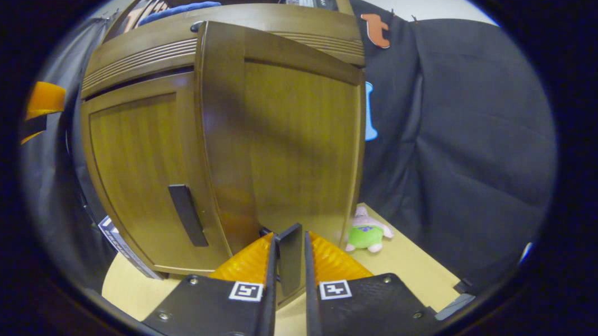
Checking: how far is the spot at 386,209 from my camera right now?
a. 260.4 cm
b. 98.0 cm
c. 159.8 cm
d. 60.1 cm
b
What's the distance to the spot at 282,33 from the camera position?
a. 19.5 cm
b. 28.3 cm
a
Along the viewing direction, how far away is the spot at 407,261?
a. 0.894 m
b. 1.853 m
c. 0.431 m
c
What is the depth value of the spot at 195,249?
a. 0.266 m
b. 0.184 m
a
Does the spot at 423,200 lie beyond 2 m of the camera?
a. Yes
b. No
b
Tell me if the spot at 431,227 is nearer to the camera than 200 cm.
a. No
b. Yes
b
